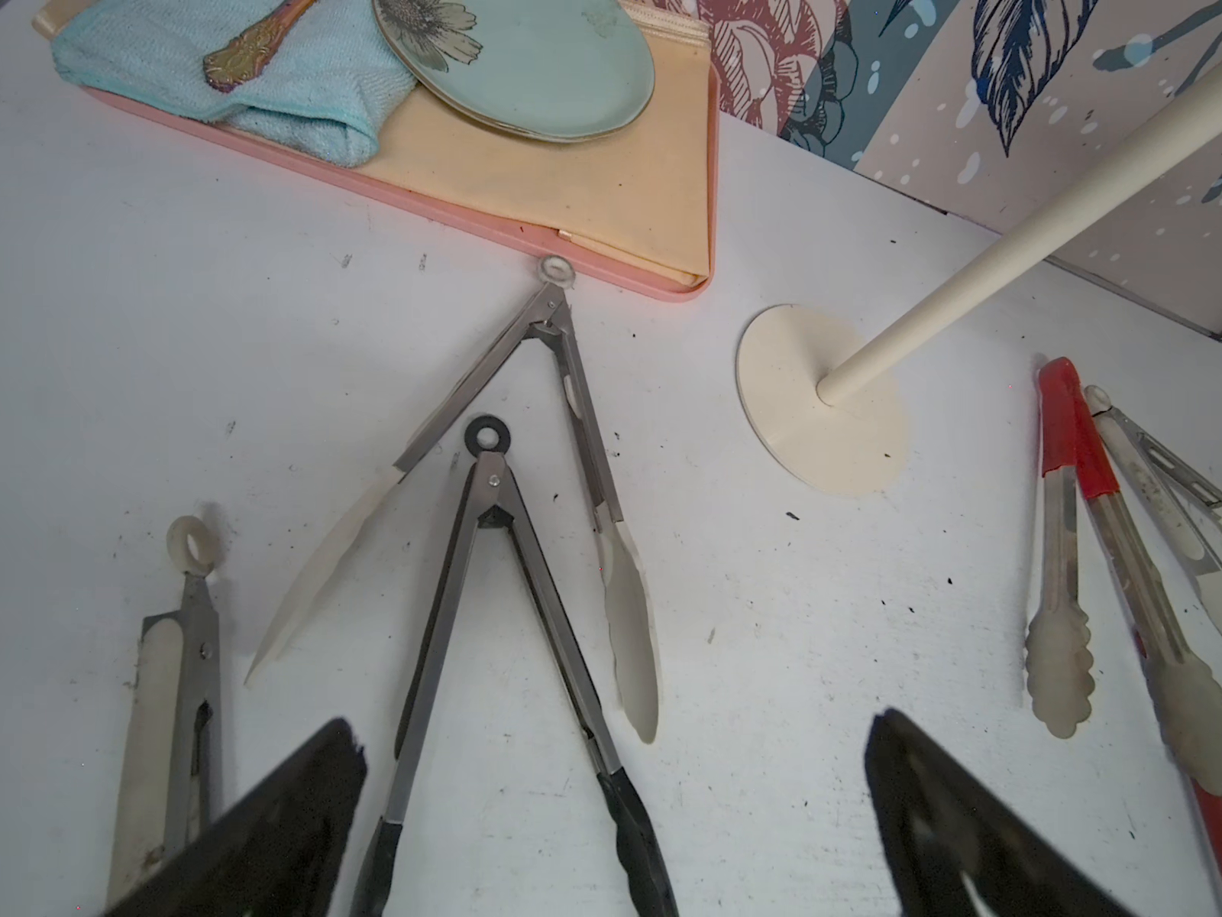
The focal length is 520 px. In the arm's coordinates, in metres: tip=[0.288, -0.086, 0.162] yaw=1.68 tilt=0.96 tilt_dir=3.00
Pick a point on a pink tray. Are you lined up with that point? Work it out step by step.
Pink tray: pixel (525, 237)
Going straight down, the gripper lands at: (486, 723)
Offset right in the image ≈ -0.003 m
Offset up in the image ≈ 0.253 m
Image right, in the arm's axes = (cos(yaw), sin(yaw)) = (cos(1.68), sin(1.68)) = (-0.109, 0.994)
Image up, in the arm's axes = (-sin(yaw), cos(yaw)) = (-0.994, -0.109)
Move = offset right × image right + offset up × image up = -0.003 × (-0.109, 0.994) + 0.253 × (-0.994, -0.109) = (-0.251, -0.031) m
New position = tip + move = (0.288, -0.086) + (-0.251, -0.031) = (0.037, -0.117) m
Length of the move = √((-0.251)² + (-0.031)²) = 0.253 m
Lined up (within 0.02 m)? 0.253 ≥ 0.02, so no
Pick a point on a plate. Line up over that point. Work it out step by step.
Plate: pixel (544, 68)
Going straight down, the gripper lands at: (486, 723)
Offset right in the image ≈ -0.001 m
Offset up in the image ≈ 0.402 m
Image right, in the arm's axes = (cos(yaw), sin(yaw)) = (cos(1.68), sin(1.68)) = (-0.109, 0.994)
Image up, in the arm's axes = (-sin(yaw), cos(yaw)) = (-0.994, -0.109)
Move = offset right × image right + offset up × image up = -0.001 × (-0.109, 0.994) + 0.402 × (-0.994, -0.109) = (-0.399, -0.045) m
New position = tip + move = (0.288, -0.086) + (-0.399, -0.045) = (-0.111, -0.131) m
Length of the move = √((-0.399)² + (-0.045)²) = 0.402 m
Lined up already (within 0.02 m)? 0.402 ≥ 0.02, so no
